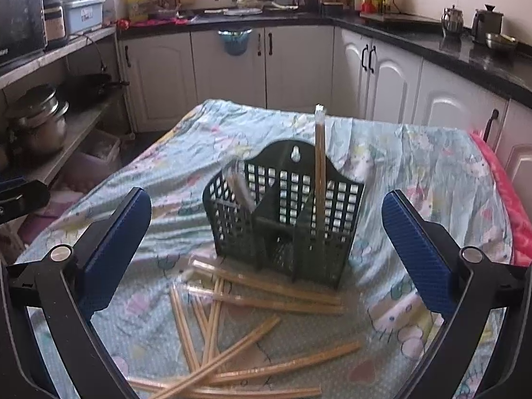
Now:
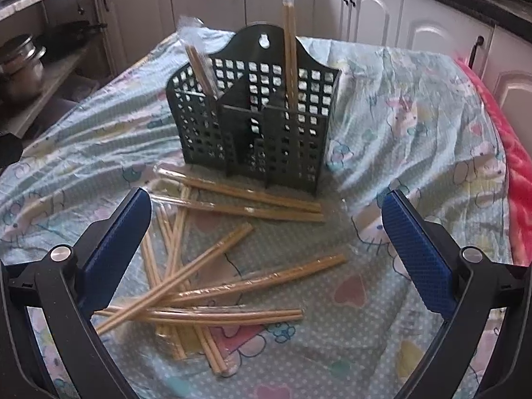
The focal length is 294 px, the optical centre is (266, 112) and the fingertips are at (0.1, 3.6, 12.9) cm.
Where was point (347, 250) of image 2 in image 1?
[362, 339]
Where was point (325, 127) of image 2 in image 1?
[349, 233]
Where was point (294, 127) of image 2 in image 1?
[320, 230]
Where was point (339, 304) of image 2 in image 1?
[353, 383]
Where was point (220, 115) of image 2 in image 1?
[254, 225]
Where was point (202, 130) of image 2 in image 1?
[235, 232]
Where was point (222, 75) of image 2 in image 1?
[253, 179]
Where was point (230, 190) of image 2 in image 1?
[259, 285]
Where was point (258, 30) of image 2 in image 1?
[290, 144]
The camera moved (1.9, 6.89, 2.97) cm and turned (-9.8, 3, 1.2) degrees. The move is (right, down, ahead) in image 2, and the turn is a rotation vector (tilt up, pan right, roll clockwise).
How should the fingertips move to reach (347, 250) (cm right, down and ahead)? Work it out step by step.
Same point in image 1: (362, 339)
Lens distortion: too large to triangulate
Depth by eye ~ 25.0 cm
Right of the camera ~ 7.7 cm
Down from the camera ~ 13.2 cm
From the fingertips = (right, down, depth) - fingertips = (7.7, 13.2, 25.0) - (0.1, 3.6, 12.9) = (7.6, 9.6, 12.1) cm
Would the fingertips close on that exact spot? no
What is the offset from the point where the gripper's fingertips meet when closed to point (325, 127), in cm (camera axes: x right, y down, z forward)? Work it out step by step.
Same point in image 1: (349, 233)
Lens distortion: too large to triangulate
Depth by eye ~ 26.3 cm
Right of the camera = (x - centre x) * depth / focal length = (325 - 266) * 26.3 / 294 = 5.3 cm
Down from the camera = (y - centre y) * depth / focal length = (127 - 112) * 26.3 / 294 = 1.3 cm
From the fingertips = (right, down, depth) - fingertips = (5.3, 1.3, 26.3) - (0.1, 3.6, 12.9) = (5.2, -2.3, 13.4) cm
Would the fingertips close on that exact spot? no
